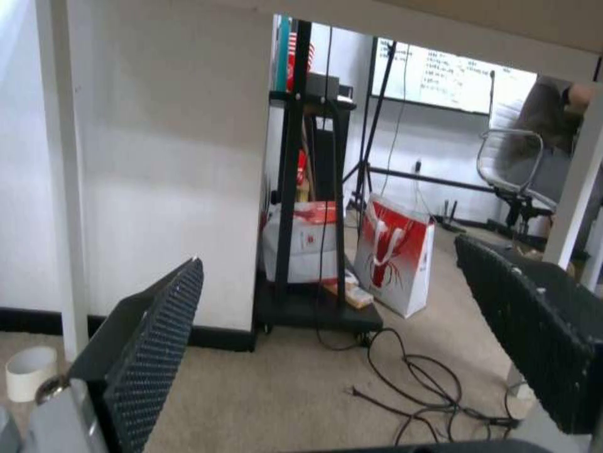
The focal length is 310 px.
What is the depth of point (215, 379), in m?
0.767
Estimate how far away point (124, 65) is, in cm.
70.0
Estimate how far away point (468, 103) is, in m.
2.550
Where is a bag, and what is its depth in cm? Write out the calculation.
Location: (392, 263)
Opposite edges: (357, 249), (430, 263)
Span in pixels = √((430 - 357)² + (263 - 249)²) = 74 px
Actual span ≈ 29.6 cm
Depth = focal length · actual span / span in pixels = 310 · 29.6 / 74 = 124.0 cm
